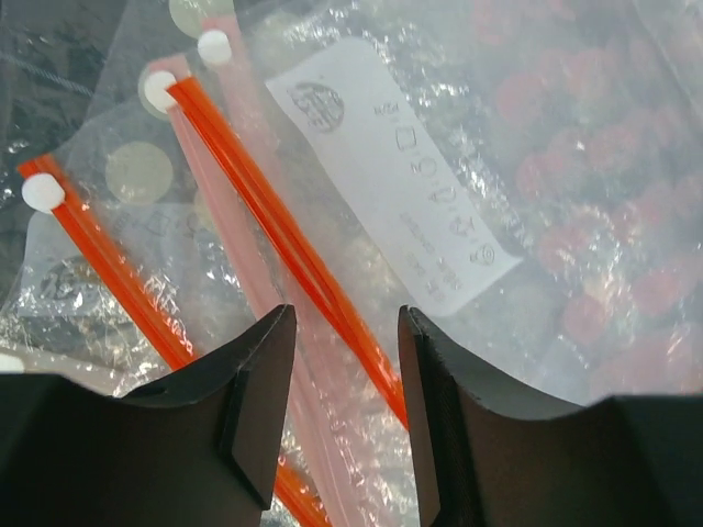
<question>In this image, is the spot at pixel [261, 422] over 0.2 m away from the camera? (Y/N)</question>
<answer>N</answer>
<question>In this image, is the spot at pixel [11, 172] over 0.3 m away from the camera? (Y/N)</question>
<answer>N</answer>
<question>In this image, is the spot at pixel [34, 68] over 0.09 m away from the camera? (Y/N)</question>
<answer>Y</answer>
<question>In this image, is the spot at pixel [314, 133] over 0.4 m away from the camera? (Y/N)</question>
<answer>N</answer>
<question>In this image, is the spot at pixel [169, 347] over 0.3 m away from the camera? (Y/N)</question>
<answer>N</answer>
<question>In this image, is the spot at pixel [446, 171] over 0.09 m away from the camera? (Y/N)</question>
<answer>Y</answer>
